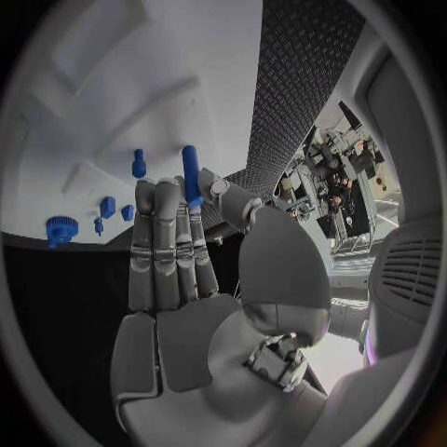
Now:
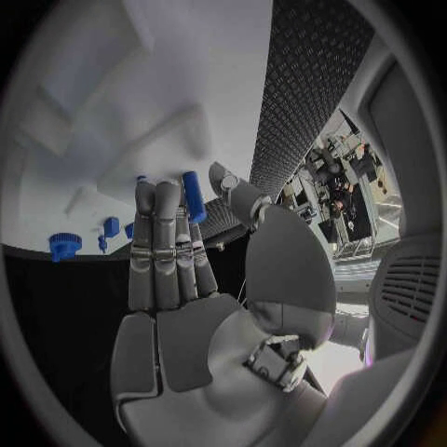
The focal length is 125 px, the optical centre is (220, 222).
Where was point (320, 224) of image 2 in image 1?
[319, 220]
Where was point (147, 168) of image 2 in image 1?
[145, 141]
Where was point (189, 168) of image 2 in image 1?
[188, 142]
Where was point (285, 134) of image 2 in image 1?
[281, 116]
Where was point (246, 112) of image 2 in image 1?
[241, 88]
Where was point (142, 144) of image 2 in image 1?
[140, 116]
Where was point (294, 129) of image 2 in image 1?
[290, 111]
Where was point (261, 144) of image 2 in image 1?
[258, 126]
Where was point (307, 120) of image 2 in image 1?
[303, 102]
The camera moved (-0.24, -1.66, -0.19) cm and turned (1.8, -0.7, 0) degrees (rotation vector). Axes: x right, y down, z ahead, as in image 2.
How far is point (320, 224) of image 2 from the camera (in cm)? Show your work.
Match in image 1: (319, 220)
Lens distortion: too large to triangulate
Depth ≈ 216.4 cm
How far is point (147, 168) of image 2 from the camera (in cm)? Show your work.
Match in image 1: (145, 141)
Lens distortion: too large to triangulate
Depth ≈ 9.8 cm
